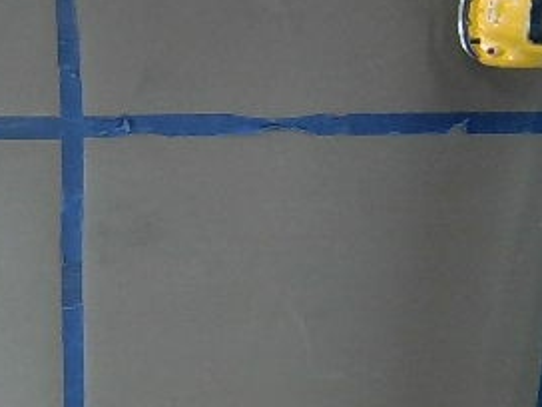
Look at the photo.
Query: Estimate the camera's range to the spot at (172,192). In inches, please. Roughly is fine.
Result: 17 inches.
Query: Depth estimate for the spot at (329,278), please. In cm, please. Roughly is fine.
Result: 45 centimeters.
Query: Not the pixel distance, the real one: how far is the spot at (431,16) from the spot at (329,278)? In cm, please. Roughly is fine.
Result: 13 centimeters.
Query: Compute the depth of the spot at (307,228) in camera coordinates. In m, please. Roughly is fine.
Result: 0.44 meters.
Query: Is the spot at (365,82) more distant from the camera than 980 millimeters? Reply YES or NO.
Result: NO.
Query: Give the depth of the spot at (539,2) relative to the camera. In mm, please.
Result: 408 millimeters.
